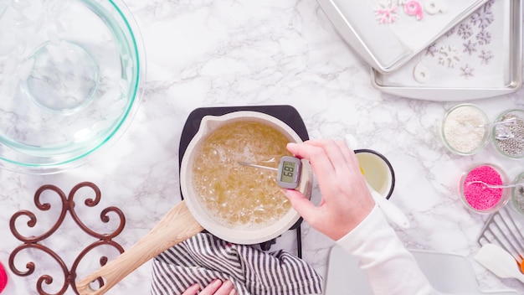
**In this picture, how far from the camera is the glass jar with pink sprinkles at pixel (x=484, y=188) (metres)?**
Close to 1.105 m.

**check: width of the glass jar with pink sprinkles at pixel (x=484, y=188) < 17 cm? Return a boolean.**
true

